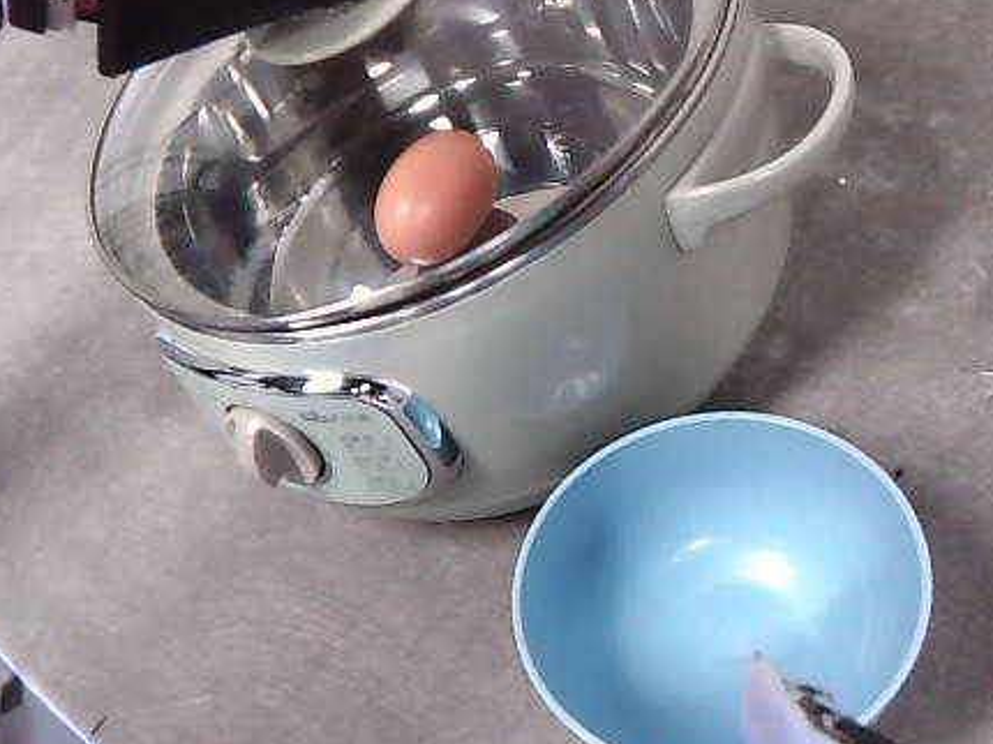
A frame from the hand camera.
Prompt: Pushing the brown egg at pixel (435, 199) in a straight line until it touches the lid: which way does the brown egg at pixel (435, 199) travel in the camera's view, left or right?
1: right
2: left
Response: 2

Prompt: Should a person facing the camera turn left to look at the lid?
1: yes
2: no
Response: 2

